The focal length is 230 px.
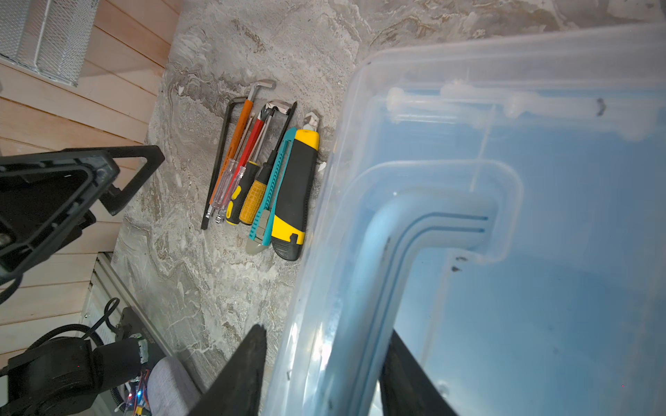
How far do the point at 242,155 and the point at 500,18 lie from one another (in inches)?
12.15

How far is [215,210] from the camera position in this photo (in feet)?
1.20

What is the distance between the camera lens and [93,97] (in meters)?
0.50

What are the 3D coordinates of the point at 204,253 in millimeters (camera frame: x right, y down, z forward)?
(-175, 72, 364)

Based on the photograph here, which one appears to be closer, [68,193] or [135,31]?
[68,193]

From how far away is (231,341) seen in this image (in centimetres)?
31.1

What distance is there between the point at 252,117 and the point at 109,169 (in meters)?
0.22

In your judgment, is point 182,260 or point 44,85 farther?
point 44,85

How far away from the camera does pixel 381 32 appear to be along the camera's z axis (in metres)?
0.25

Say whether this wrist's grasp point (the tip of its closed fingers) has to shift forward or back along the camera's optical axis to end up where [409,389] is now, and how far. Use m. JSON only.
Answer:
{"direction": "back", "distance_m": 0.032}

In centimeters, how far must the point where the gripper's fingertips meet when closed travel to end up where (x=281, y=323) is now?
20.1

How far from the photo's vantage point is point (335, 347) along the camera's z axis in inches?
3.08

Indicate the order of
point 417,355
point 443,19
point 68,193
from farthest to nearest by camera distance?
point 443,19 → point 417,355 → point 68,193

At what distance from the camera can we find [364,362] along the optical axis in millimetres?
74

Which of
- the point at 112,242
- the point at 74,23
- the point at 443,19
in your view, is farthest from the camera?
the point at 112,242

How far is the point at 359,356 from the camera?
75 millimetres

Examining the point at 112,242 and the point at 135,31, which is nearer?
the point at 135,31

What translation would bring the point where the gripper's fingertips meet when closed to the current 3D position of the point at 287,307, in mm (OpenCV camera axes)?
(-34, 63, 179)

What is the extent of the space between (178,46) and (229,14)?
0.550 feet

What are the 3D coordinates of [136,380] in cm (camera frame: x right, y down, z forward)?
(-29.9, 27.5, 38.7)

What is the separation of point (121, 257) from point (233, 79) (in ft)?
1.44

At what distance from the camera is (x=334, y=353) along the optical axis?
0.255ft

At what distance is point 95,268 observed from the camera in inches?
22.59

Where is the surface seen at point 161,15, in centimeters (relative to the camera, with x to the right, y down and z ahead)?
(-36.8, -42.2, 55.2)

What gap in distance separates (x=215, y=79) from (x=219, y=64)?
26mm

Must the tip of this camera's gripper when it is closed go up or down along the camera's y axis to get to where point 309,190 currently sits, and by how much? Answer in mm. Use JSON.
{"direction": "up", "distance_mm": 65}

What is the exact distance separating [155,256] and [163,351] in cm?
15.5
